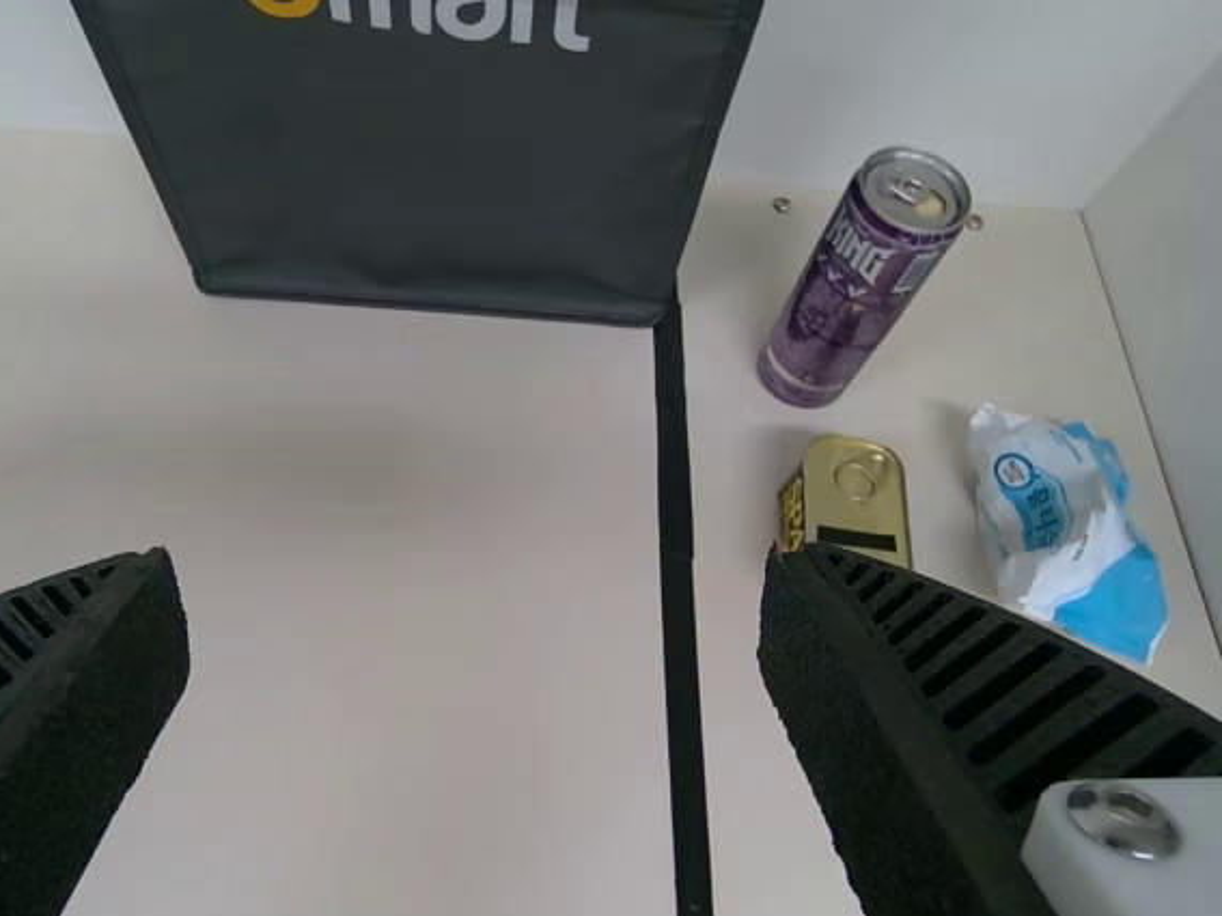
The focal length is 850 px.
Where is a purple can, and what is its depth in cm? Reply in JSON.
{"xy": [850, 292], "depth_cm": 42.8}
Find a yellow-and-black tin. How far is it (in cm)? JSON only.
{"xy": [850, 498], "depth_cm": 44.7}
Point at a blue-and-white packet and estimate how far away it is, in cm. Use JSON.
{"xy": [1067, 526], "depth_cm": 43.6}
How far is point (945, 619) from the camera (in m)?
0.09
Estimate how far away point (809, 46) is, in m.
0.52
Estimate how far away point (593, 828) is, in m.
0.41
